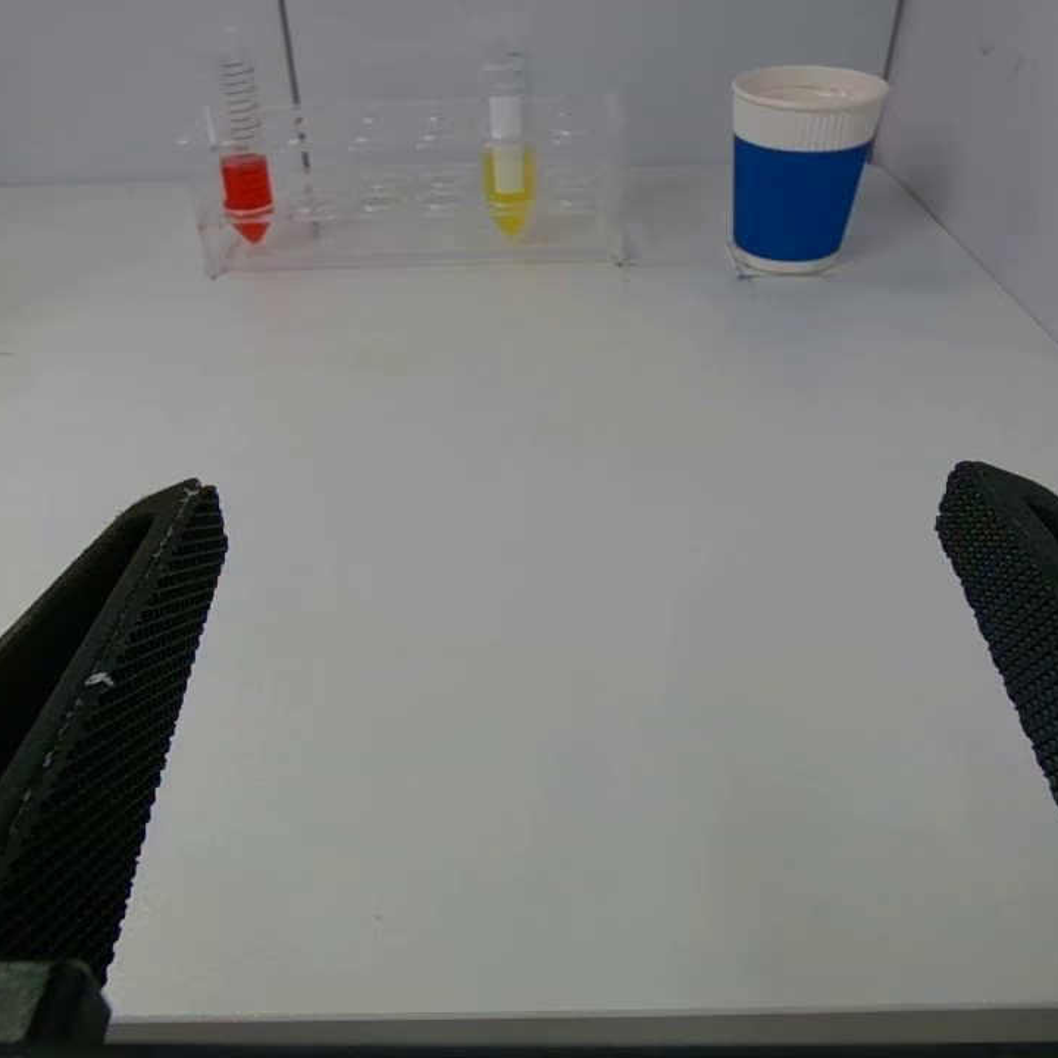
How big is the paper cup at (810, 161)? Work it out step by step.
True size ≈ 10.9 cm
Edge pixels: (810, 66), (810, 271)
Size in pixels = 271 - 66 = 205 px
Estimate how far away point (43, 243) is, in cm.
59.3
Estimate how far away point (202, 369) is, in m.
0.46
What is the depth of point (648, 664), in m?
0.30
